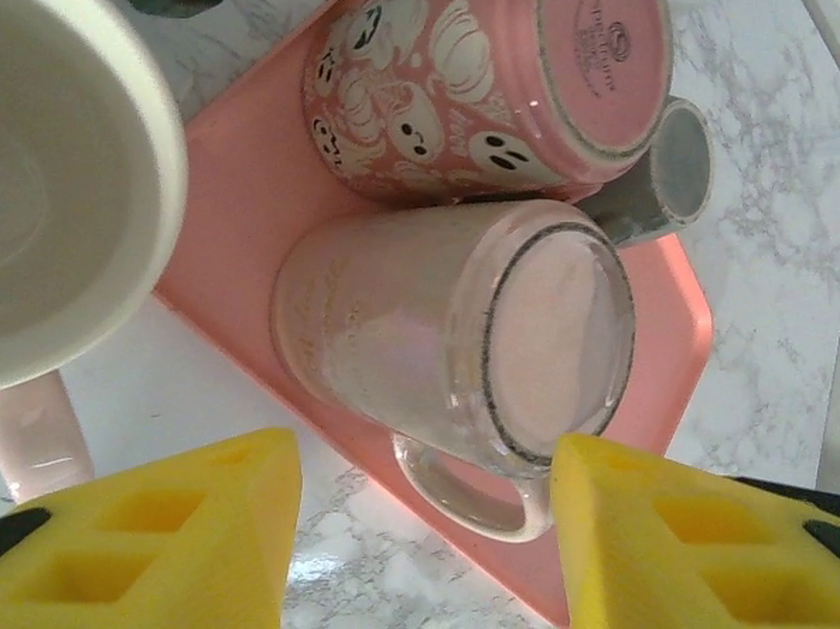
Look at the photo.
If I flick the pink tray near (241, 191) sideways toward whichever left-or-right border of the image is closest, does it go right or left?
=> left
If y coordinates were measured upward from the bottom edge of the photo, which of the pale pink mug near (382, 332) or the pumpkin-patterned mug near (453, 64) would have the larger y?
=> the pumpkin-patterned mug
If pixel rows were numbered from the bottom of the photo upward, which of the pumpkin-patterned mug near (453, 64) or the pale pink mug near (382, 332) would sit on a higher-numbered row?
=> the pumpkin-patterned mug
